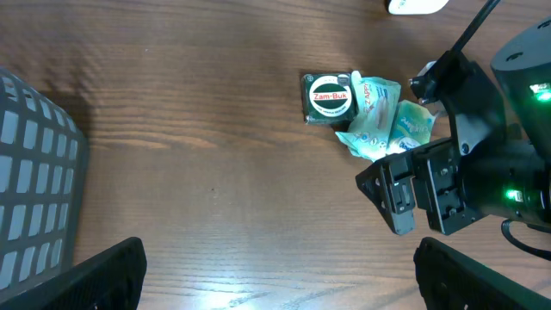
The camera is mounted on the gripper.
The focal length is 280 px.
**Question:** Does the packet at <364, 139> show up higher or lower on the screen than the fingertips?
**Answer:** higher

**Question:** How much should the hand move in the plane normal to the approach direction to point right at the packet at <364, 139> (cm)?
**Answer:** 10.8 cm right, 6.1 cm down

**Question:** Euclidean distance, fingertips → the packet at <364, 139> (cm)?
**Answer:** about 27.9 cm

